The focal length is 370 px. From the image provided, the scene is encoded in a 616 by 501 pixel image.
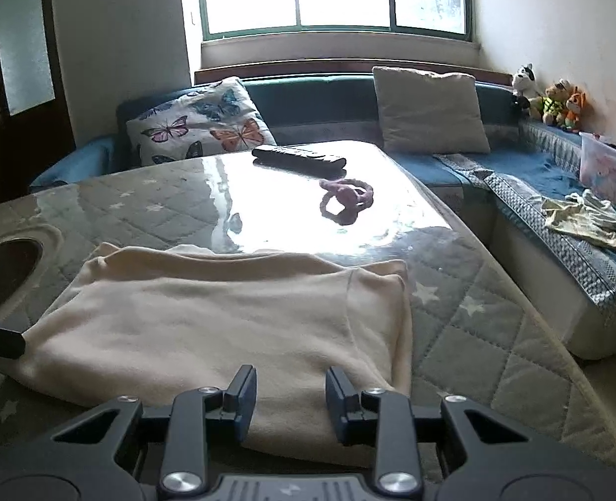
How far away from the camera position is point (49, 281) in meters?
0.31

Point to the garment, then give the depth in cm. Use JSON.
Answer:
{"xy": [220, 318], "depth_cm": 22.0}

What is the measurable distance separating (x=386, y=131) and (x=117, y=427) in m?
1.90

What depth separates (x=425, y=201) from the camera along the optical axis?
41.6cm

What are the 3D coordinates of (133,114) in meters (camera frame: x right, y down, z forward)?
(-0.903, -0.736, 1.699)

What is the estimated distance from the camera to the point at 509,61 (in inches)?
80.24

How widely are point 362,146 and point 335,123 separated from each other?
52.02 inches

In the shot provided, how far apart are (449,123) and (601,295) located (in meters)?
1.22

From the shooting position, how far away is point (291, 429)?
15.1 centimetres

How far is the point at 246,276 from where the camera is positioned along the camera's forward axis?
26.1 centimetres

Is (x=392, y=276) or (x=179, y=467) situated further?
(x=392, y=276)

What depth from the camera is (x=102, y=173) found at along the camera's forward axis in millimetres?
1502

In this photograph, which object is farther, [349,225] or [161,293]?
[349,225]

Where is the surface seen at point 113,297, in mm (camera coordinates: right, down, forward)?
(-142, 32, 241)

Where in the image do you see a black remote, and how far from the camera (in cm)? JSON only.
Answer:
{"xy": [300, 157], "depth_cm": 53.8}

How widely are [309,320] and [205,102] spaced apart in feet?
5.39

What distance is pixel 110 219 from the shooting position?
433 mm

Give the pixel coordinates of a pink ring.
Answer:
(347, 195)

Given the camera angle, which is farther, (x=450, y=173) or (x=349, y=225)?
(x=450, y=173)

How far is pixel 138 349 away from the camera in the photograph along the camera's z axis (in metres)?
0.20
